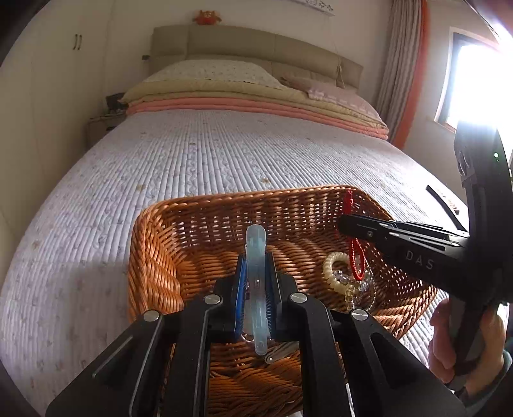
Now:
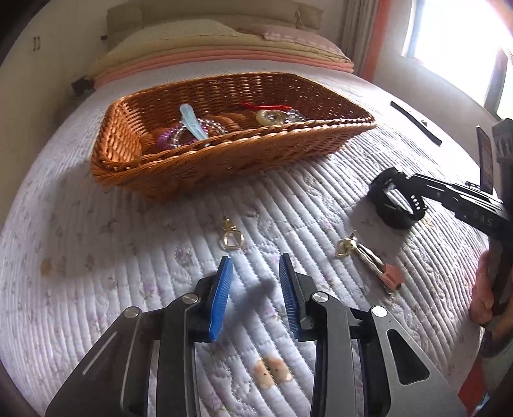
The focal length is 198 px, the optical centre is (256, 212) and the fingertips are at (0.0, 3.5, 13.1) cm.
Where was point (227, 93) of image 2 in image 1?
[288, 216]
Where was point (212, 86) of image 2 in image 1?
[273, 207]
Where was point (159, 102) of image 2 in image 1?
[203, 218]
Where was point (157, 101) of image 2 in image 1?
[201, 217]
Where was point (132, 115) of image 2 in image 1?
[167, 234]
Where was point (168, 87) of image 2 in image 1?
[218, 202]
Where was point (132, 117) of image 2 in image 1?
[167, 236]
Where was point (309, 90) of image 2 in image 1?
[373, 215]
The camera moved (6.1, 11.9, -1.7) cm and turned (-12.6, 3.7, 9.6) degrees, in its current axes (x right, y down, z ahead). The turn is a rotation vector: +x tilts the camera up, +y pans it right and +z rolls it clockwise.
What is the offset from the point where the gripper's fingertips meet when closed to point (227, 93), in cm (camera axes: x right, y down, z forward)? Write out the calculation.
Match in image 1: (288, 216)
Lens distortion: too large to triangulate
Depth ≈ 24.3 cm
Right of the camera ≈ -4.2 cm
Down from the camera ≈ -16.9 cm
From the fingertips = (right, down, depth) - fingertips = (-4.2, -16.9, 24.3) - (0.0, 3.5, 13.1) = (-4.2, -20.4, 11.2) cm
Between the fingers? no
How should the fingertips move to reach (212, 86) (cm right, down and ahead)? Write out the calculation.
Match in image 1: (273, 207)
Lens distortion: too large to triangulate
Depth ≈ 22.8 cm
Right of the camera ≈ -6.0 cm
Down from the camera ≈ -17.3 cm
From the fingertips = (right, down, depth) - fingertips = (-6.0, -17.3, 22.8) - (0.0, 3.5, 13.1) = (-6.0, -20.8, 9.7) cm
Between the fingers? no
